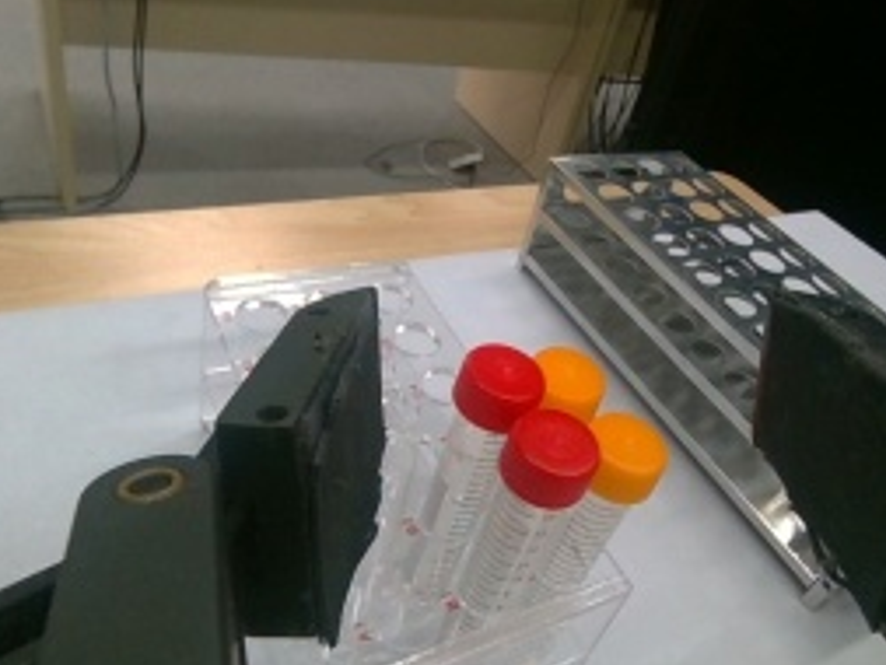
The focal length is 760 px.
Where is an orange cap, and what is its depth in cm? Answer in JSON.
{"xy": [632, 442], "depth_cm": 18.1}
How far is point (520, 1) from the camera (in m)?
1.65
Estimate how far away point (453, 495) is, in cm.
19.8
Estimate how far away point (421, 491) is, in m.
0.22
